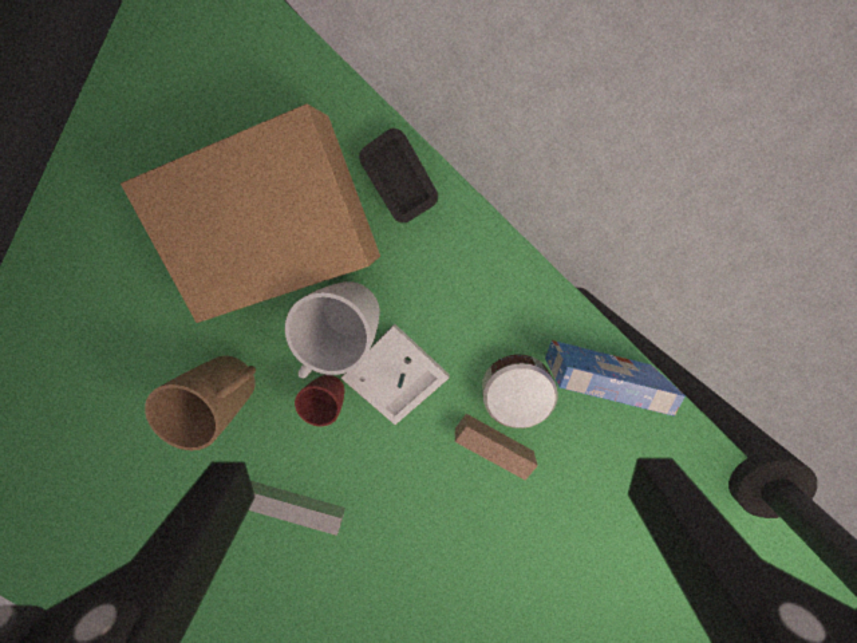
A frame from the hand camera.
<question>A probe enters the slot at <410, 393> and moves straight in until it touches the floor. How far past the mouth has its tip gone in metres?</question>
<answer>0.008</answer>
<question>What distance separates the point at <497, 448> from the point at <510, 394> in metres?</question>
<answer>0.079</answer>
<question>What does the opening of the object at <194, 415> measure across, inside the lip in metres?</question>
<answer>0.076</answer>
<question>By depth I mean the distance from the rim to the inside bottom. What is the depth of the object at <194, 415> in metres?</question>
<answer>0.086</answer>
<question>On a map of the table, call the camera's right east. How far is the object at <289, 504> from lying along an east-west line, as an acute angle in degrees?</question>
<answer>16</answer>
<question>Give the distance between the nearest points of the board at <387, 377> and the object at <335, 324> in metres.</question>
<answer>0.012</answer>
